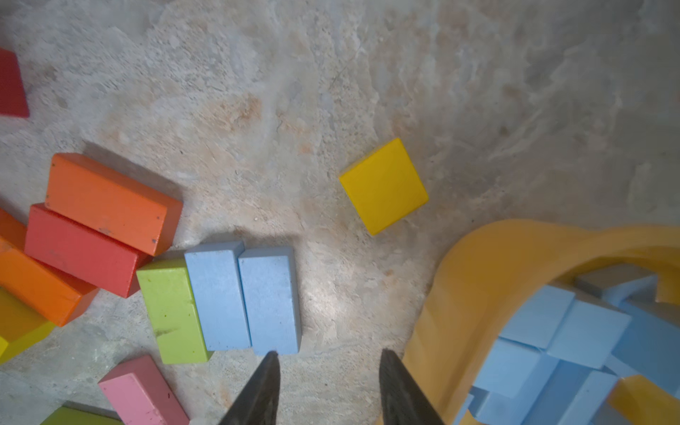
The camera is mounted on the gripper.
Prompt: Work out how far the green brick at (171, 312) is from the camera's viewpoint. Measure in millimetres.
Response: 143

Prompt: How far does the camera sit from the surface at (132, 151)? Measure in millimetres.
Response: 136

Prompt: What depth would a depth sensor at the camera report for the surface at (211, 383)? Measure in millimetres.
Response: 173

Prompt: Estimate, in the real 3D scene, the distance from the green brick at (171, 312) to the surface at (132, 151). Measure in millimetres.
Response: 90

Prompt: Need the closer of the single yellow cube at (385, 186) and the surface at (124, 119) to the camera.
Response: single yellow cube at (385, 186)

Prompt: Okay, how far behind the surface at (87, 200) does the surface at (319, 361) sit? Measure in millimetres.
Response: 36

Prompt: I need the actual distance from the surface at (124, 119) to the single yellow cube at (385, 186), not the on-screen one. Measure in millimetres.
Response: 146

